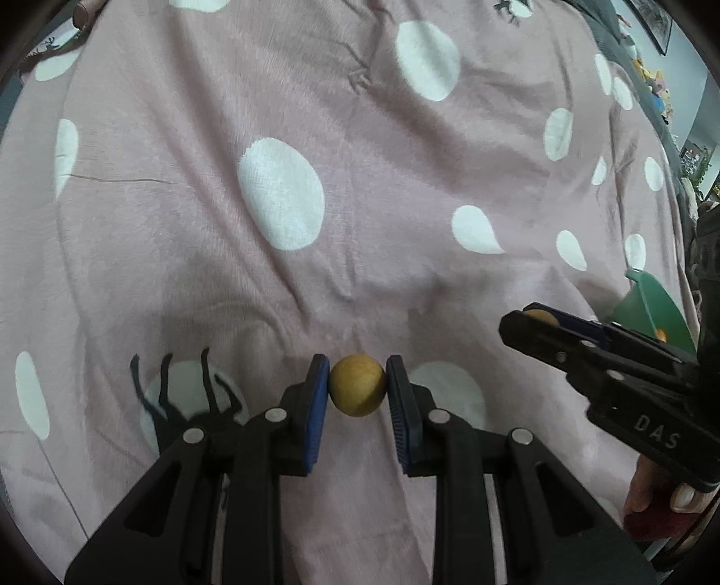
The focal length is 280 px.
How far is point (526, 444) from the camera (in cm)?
6.0
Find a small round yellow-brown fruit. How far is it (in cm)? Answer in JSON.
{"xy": [358, 384], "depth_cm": 10.5}
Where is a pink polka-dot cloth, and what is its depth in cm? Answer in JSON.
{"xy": [360, 203], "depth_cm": 19.6}
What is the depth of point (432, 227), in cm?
23.4
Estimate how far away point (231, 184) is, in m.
0.141
